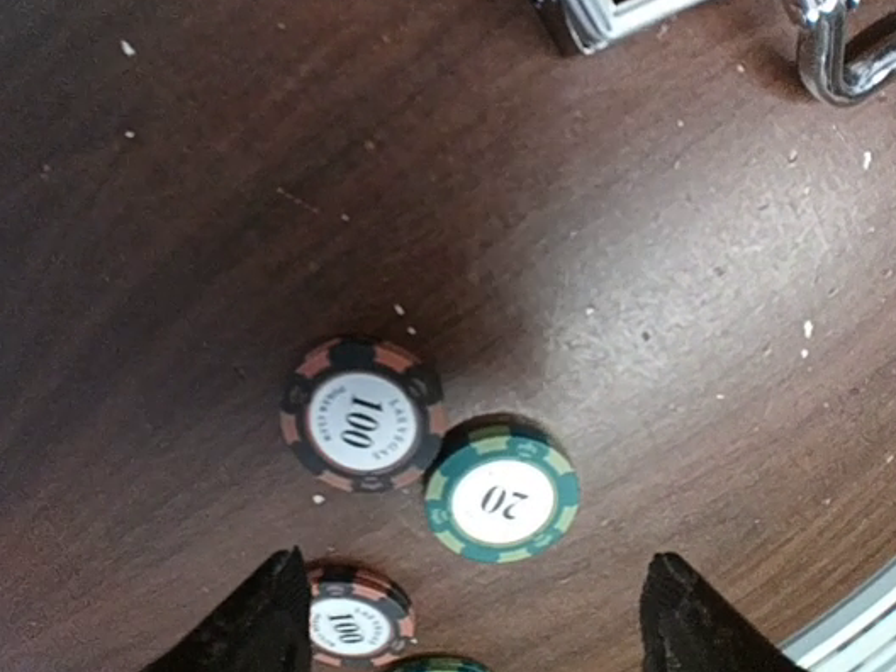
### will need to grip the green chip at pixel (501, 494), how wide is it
3.9 centimeters

